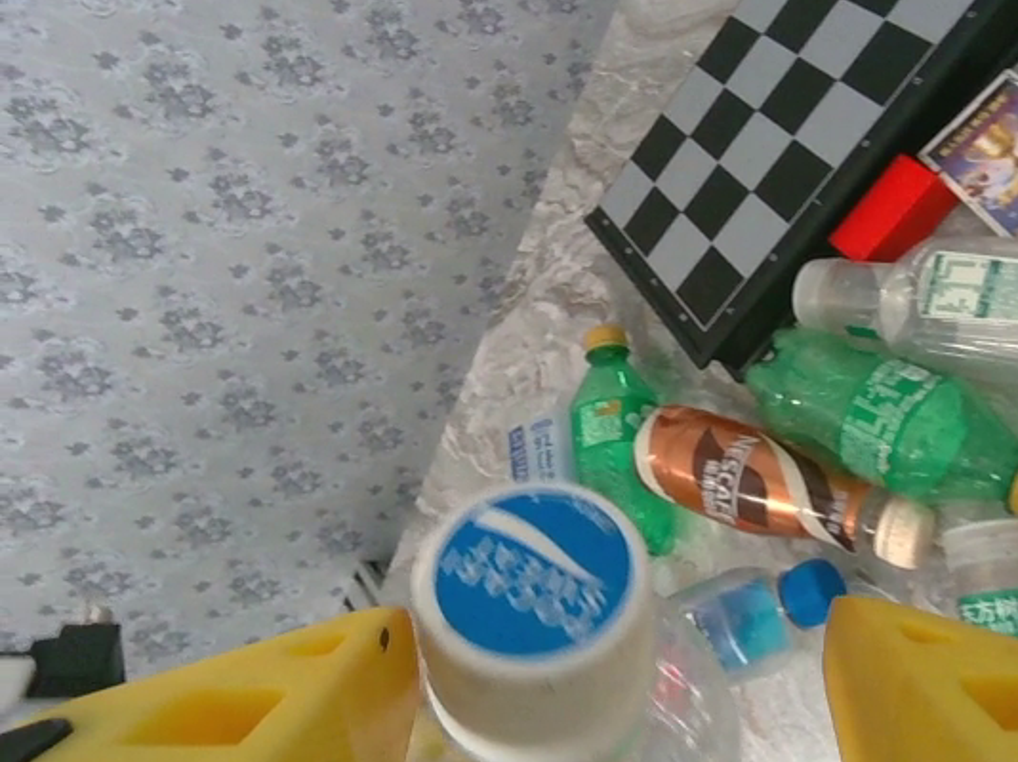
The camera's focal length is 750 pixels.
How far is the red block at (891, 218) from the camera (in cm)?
37.5
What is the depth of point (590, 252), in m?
0.623
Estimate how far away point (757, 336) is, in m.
0.457
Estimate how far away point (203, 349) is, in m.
0.618
